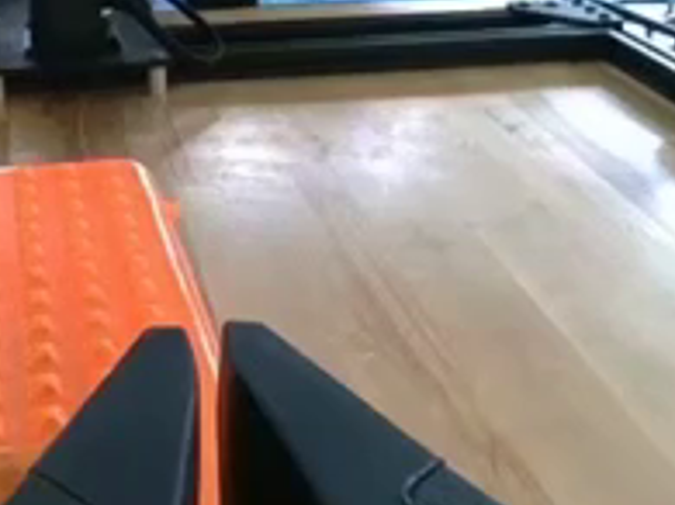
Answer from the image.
Find the distance between pixel (659, 57) and the camera.
(1) 150 centimetres (2) 77 centimetres

2

Determine the distance from pixel (195, 385) to pixel (330, 185).
(1) 33 centimetres (2) 21 centimetres (3) 51 centimetres

3

Say the depth of pixel (143, 468).
(1) 7 centimetres (2) 4 centimetres (3) 13 centimetres (4) 2 centimetres

1

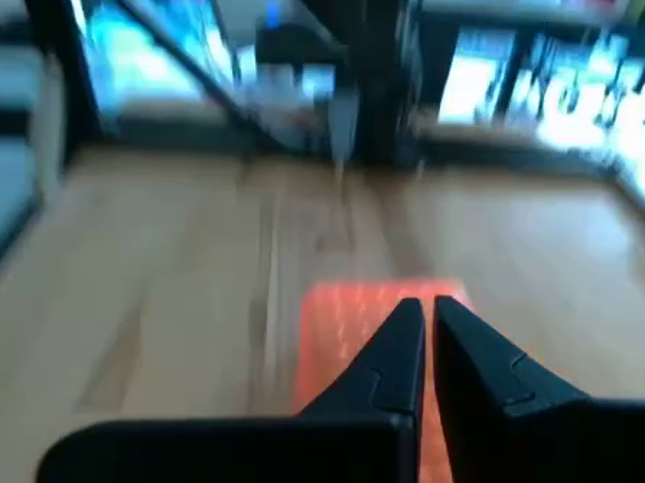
Find the distance between pixel (554, 235) and the camera.
(1) 36 centimetres (2) 25 centimetres (3) 54 centimetres

3

Determine the distance from pixel (554, 235) to pixel (482, 43).
(1) 16 centimetres (2) 29 centimetres (3) 53 centimetres

3

Say the depth of pixel (147, 294).
(1) 43 centimetres (2) 131 centimetres (3) 62 centimetres (4) 90 centimetres

1

